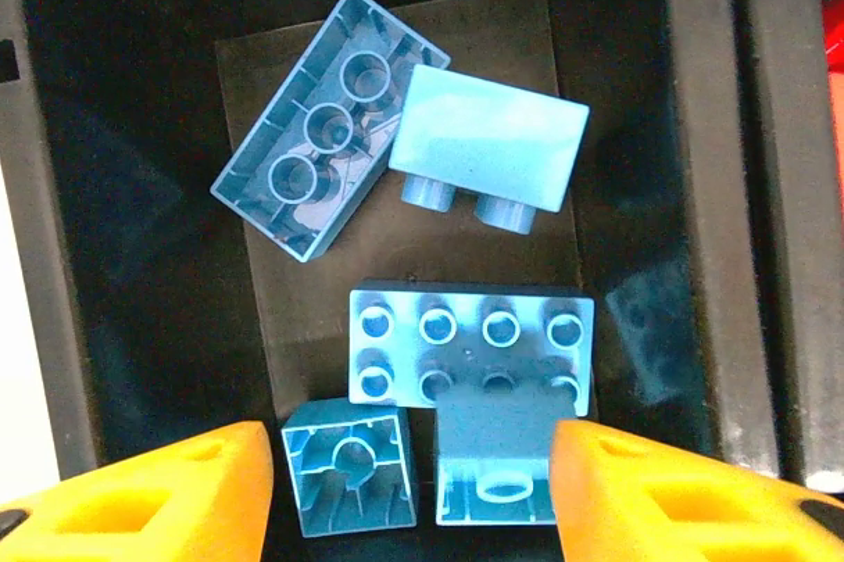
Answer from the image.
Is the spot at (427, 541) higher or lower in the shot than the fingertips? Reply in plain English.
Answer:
The spot at (427, 541) is lower in the shot.
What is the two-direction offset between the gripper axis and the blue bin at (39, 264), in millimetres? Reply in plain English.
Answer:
Aligning the claw with the blue bin at (39, 264) in the end effector's frame takes 64 millimetres left and 29 millimetres up.
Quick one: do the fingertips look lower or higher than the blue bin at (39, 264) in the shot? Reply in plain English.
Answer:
The fingertips are lower in the shot.
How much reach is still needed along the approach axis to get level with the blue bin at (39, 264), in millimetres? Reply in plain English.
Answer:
The blue bin at (39, 264) lies ahead of the gripper tips, along the gripper axis, by 13 millimetres.
